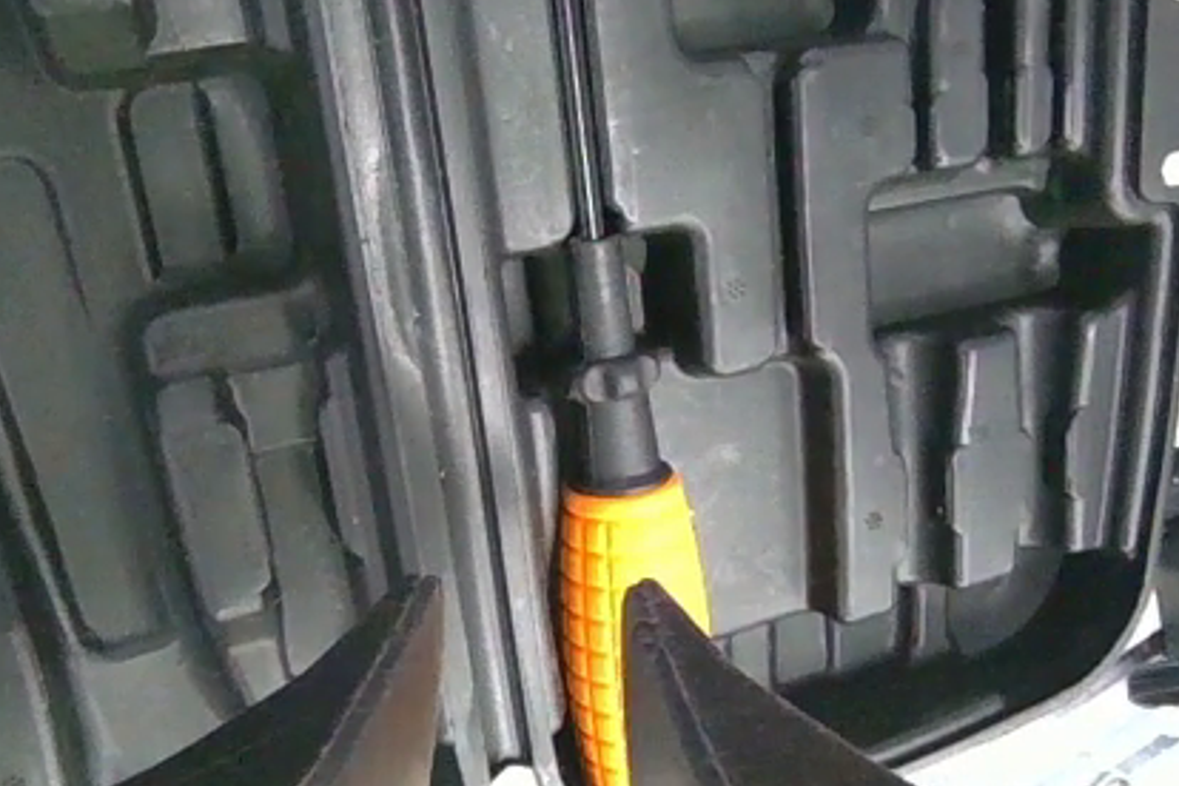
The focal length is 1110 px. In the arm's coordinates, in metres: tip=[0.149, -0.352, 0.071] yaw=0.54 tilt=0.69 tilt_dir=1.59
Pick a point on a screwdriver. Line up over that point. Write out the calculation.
Screwdriver: pixel (625, 514)
Where the gripper would land: (451, 527)
Error right in the image ~ 0.029 m
Error up in the image ~ -0.001 m
Image right, in the arm's axes = (cos(yaw), sin(yaw)) = (cos(0.54), sin(0.54)) = (0.858, 0.514)
Image up, in the arm's axes = (-sin(yaw), cos(yaw)) = (-0.514, 0.858)
Move = error right * image right + error up * image up = 0.029 * (0.858, 0.514) + (-0.001) * (-0.514, 0.858) = (0.025, 0.014) m
New position = tip + move = (0.149, -0.352) + (0.025, 0.014) = (0.174, -0.338) m
Distance to move = sqrt(0.025**2 + 0.014**2) = 0.029 m
Already lined up (within 0.02 m)? 0.029 >= 0.02, so no
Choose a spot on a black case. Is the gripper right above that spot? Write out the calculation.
Black case: pixel (106, 209)
Where the gripper would land: (451, 527)
Error right in the image ~ -0.046 m
Error up in the image ~ 0.050 m
Image right, in the arm's axes = (cos(yaw), sin(yaw)) = (cos(0.54), sin(0.54)) = (0.858, 0.514)
Image up, in the arm's axes = (-sin(yaw), cos(yaw)) = (-0.514, 0.858)
Move = error right * image right + error up * image up = -0.046 * (0.858, 0.514) + 0.050 * (-0.514, 0.858) = (-0.065, 0.019) m
New position = tip + move = (0.149, -0.352) + (-0.065, 0.019) = (0.084, -0.333) m
Distance to move = sqrt((-0.065)**2 + 0.019**2) = 0.068 m
Lined up (within 0.02 m)? 0.068 >= 0.02, so no
